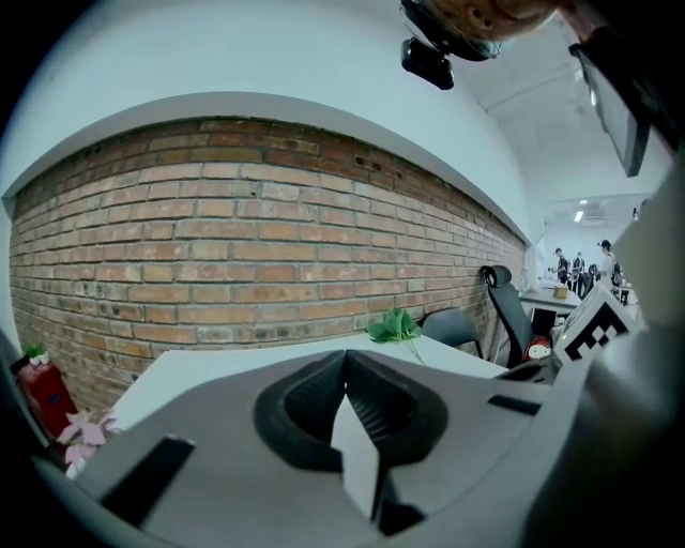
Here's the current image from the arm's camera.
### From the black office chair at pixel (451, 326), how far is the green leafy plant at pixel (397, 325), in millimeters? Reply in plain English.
About 391 mm apart.

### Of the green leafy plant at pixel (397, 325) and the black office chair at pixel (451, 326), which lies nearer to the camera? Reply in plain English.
It's the green leafy plant.

